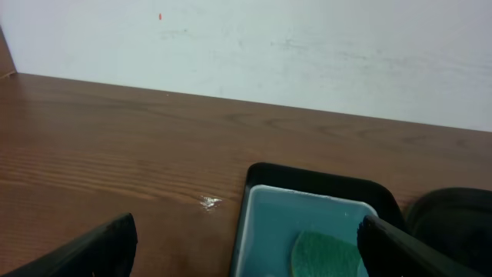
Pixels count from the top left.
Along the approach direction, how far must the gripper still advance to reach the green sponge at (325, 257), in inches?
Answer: 3.8
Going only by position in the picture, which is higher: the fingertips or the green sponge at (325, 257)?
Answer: the fingertips
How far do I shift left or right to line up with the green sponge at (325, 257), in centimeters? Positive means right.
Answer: 7.6
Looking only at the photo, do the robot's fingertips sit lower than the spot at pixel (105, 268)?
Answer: no
